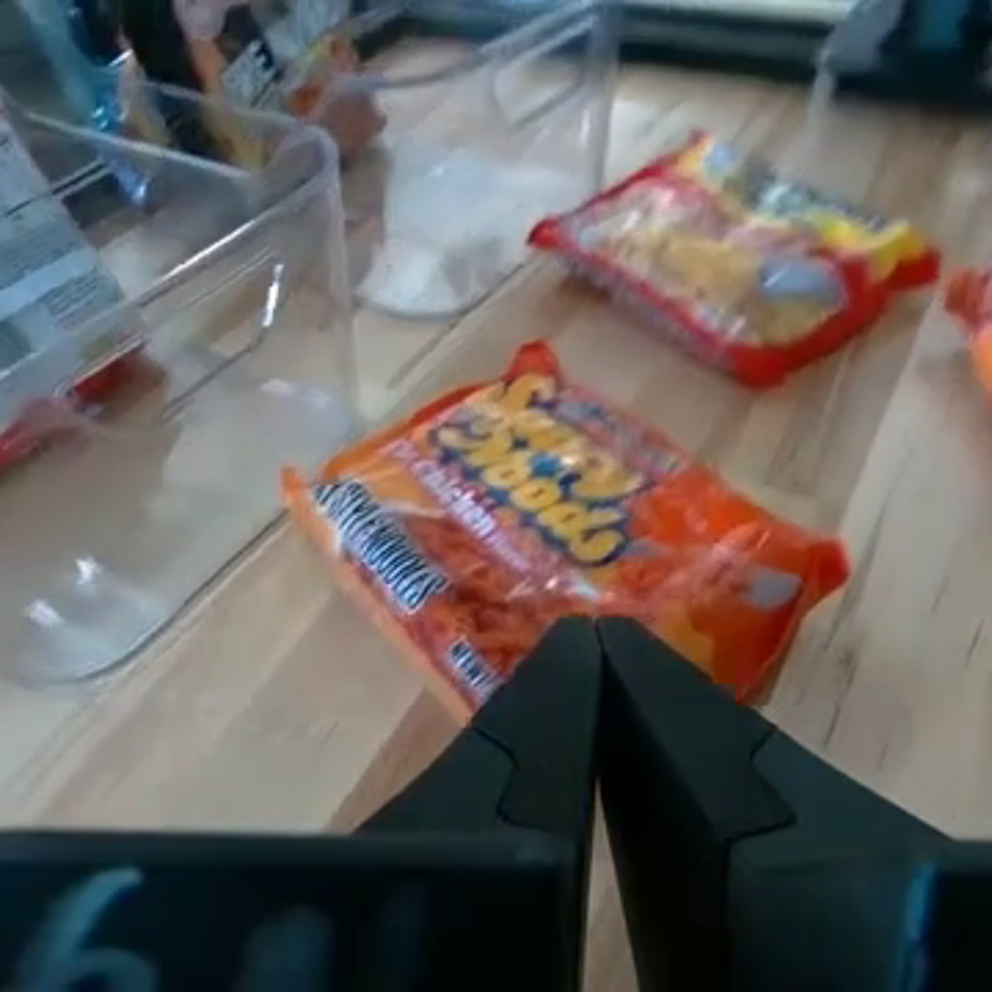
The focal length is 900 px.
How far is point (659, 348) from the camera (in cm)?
36.2
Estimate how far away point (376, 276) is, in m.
0.416
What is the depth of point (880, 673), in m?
0.247
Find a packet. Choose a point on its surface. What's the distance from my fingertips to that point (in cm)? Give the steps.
Where the fingertips would meet: at (604, 660), depth ~ 11.0 cm
Packet: at (519, 511), depth ~ 25.0 cm
Ahead = object depth - fingertip depth = 25.0 - 11.0 = 14.0 cm
Right of the fingertips ~ -1.1 cm
Down from the fingertips ~ -1.7 cm
Distance = sqrt(ahead**2 + right**2 + down**2) = sqrt(14.0**2 + (-1.1)**2 + (-1.7)**2) = 14.1 cm
